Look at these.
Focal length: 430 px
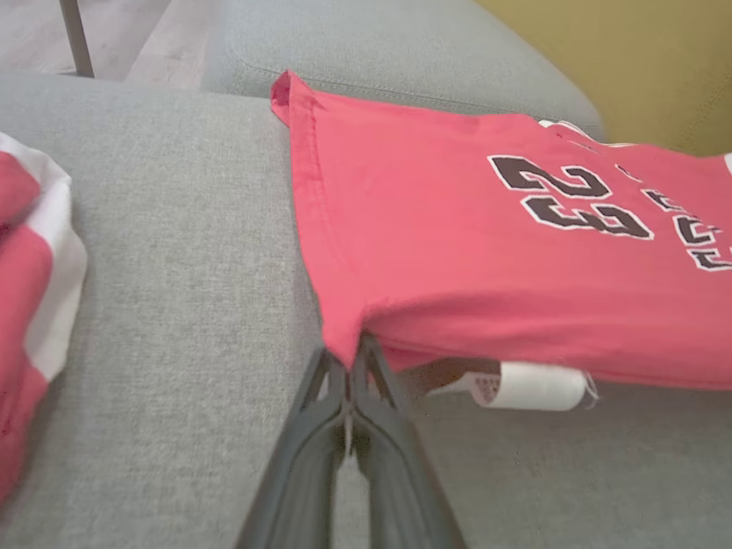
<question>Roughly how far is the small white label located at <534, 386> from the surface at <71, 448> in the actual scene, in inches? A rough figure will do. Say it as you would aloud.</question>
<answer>five inches</answer>
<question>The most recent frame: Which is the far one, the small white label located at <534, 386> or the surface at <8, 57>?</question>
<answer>the surface at <8, 57></answer>
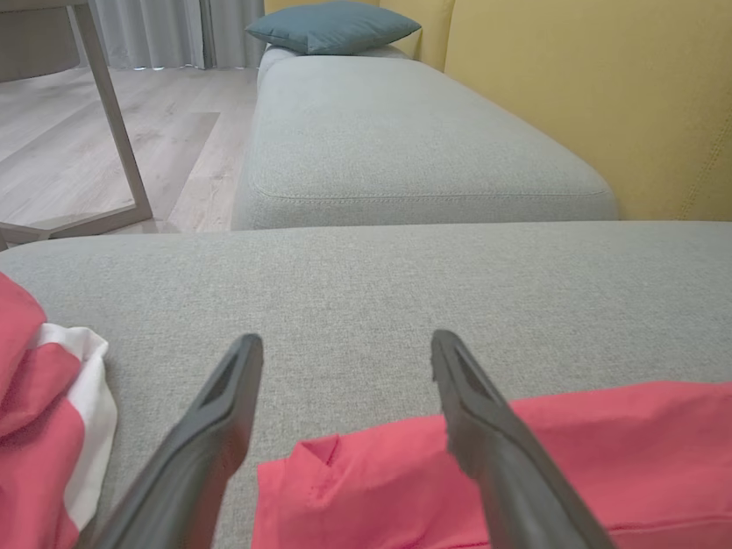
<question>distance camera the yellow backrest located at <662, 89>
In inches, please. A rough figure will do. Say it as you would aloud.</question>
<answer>twenty-four inches</answer>
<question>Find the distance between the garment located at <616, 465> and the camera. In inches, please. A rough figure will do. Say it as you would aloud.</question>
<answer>seven inches</answer>
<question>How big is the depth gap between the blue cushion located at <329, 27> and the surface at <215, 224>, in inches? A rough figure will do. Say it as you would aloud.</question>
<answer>twelve inches</answer>
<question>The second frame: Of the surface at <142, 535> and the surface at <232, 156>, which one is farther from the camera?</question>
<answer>the surface at <232, 156></answer>
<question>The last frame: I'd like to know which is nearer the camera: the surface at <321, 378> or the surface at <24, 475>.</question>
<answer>the surface at <24, 475></answer>
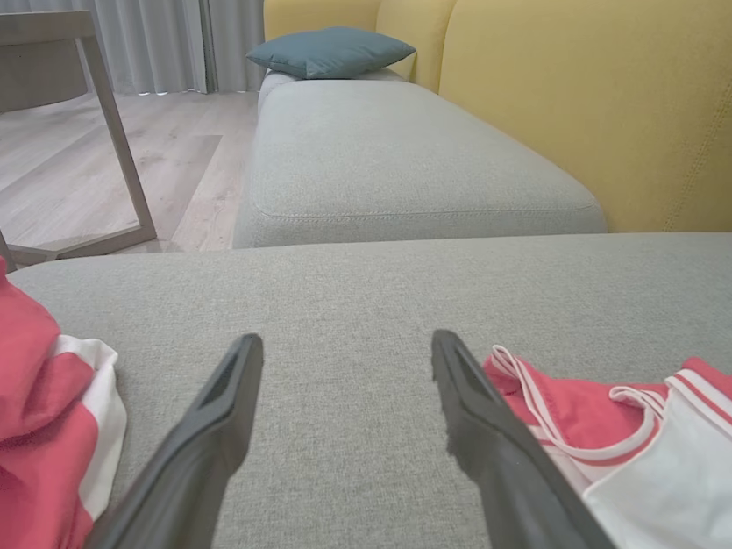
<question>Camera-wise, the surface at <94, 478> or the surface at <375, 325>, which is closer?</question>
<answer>the surface at <94, 478></answer>
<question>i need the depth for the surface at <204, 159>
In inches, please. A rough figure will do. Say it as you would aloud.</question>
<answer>seventy-five inches</answer>
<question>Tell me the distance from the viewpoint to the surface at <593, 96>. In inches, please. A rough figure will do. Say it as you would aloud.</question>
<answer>thirty inches</answer>
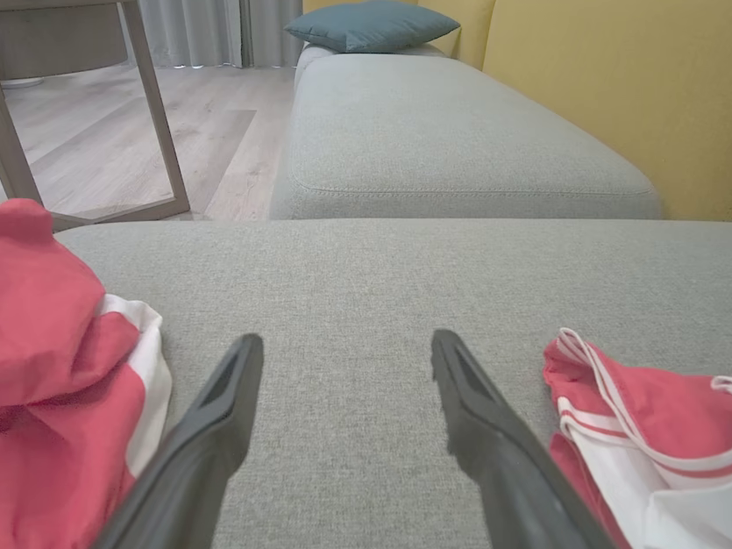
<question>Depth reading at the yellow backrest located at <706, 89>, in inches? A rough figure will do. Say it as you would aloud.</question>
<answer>twenty-four inches</answer>
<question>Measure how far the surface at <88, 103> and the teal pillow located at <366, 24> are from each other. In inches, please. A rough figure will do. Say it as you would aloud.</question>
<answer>sixty-seven inches</answer>
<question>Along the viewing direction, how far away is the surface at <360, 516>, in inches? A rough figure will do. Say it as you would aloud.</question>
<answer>seven inches</answer>
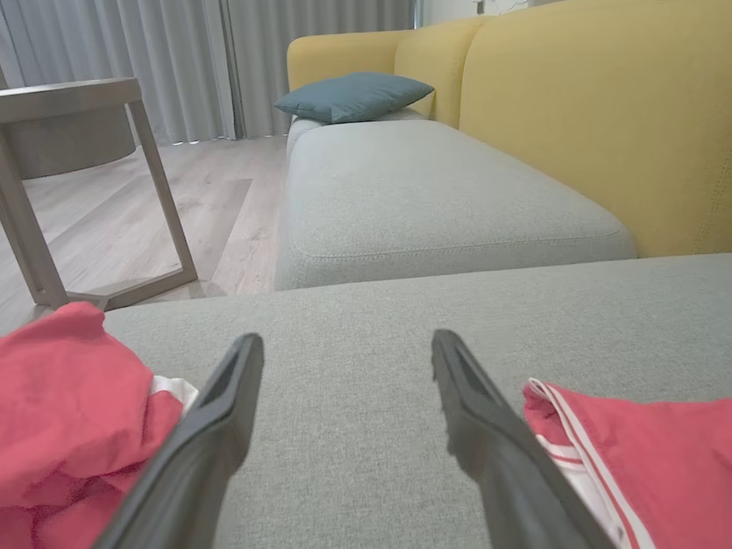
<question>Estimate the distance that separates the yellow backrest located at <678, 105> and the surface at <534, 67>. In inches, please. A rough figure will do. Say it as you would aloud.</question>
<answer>nineteen inches</answer>
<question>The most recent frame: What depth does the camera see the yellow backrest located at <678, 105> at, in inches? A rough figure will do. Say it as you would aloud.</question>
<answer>twenty-five inches</answer>
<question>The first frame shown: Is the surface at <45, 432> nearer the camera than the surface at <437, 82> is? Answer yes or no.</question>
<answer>yes</answer>
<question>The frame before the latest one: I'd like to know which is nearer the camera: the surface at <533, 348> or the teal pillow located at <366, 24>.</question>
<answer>the surface at <533, 348></answer>
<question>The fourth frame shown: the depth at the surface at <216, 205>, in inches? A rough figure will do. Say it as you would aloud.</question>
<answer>fifty-one inches</answer>
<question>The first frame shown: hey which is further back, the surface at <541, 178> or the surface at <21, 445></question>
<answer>the surface at <541, 178></answer>
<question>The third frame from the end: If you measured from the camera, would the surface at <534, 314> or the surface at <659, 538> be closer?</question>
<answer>the surface at <659, 538></answer>
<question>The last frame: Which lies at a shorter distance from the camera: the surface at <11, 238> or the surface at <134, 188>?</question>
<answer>the surface at <11, 238></answer>
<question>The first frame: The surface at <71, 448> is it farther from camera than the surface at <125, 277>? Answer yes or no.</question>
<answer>no</answer>
